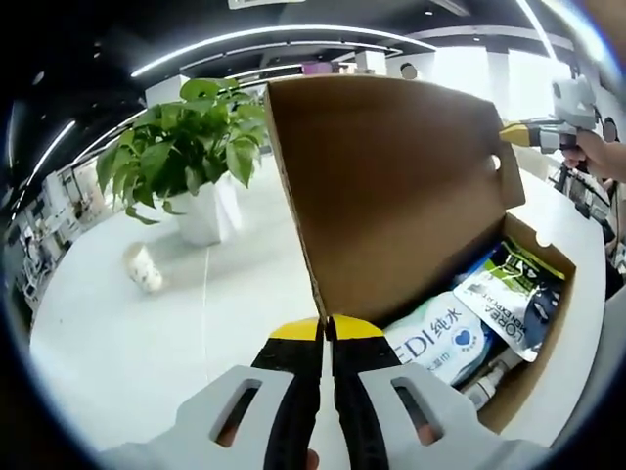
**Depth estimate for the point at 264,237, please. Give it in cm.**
about 38.0 centimeters

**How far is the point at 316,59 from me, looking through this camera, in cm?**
about 506.5 centimeters

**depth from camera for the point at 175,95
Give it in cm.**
about 329.9 centimeters

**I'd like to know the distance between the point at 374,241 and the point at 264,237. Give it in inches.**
about 10.8 inches

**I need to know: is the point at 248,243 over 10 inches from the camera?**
yes

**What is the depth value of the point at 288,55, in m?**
about 4.498 meters

